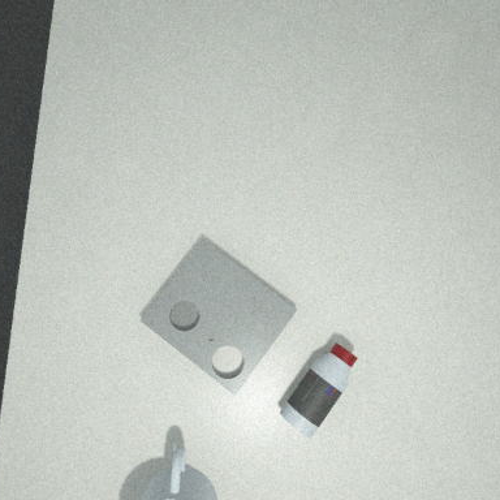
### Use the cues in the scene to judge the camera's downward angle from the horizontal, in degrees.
82

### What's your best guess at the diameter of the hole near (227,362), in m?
0.038

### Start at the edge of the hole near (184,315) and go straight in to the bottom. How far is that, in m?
0.013

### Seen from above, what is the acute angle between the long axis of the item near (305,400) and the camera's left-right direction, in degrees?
54

